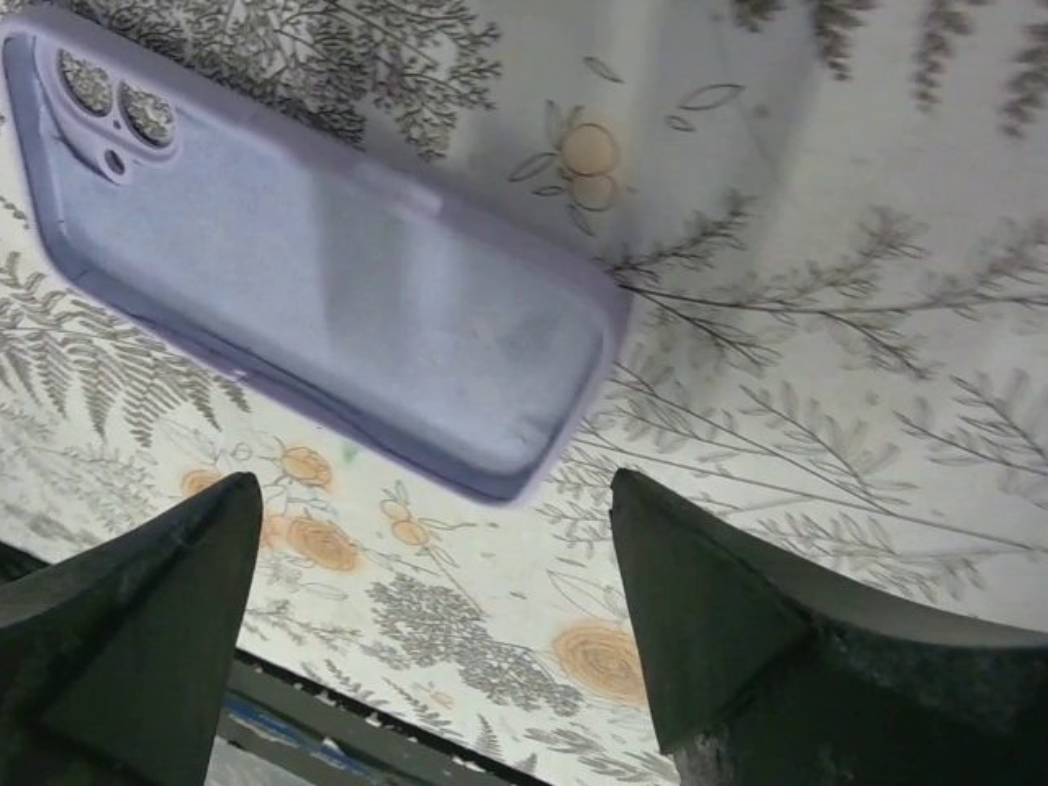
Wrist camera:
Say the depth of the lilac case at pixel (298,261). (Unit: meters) Approx. 0.169 meters
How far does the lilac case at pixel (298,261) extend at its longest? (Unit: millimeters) Approx. 156 millimeters
